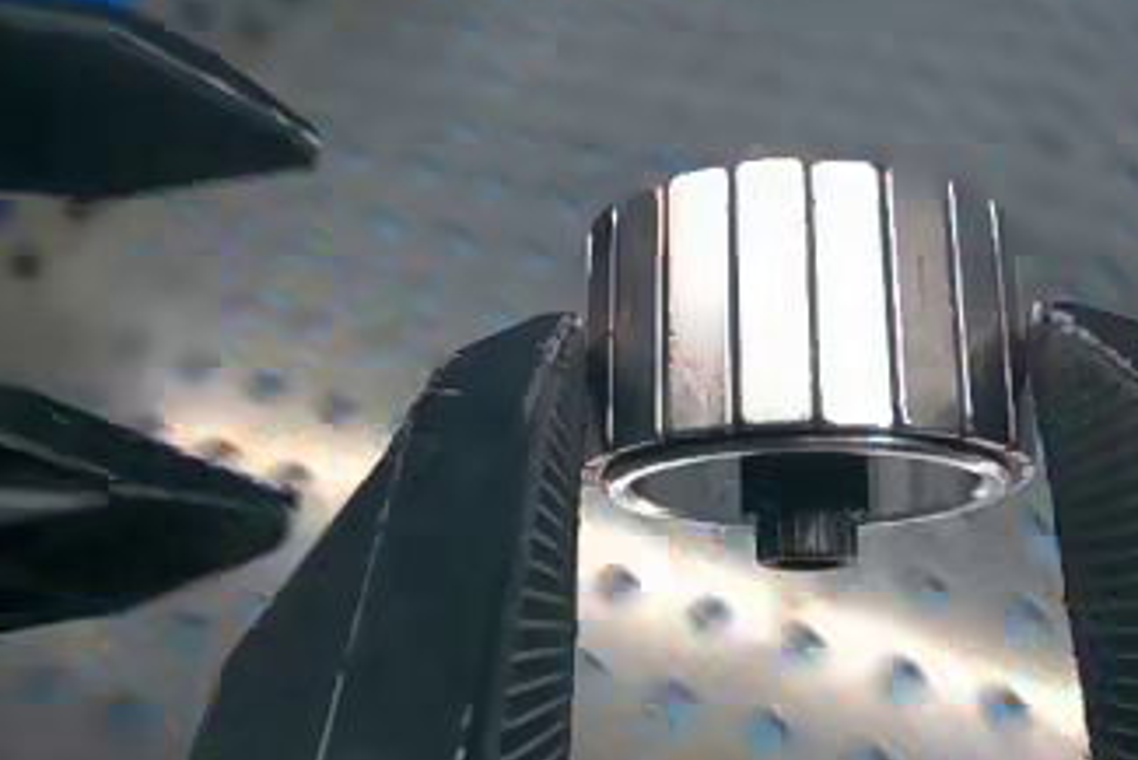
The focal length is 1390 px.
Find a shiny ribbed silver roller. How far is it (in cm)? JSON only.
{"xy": [803, 320], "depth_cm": 9.7}
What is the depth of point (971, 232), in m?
0.105
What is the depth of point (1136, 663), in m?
0.080
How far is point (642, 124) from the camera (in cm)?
30.3
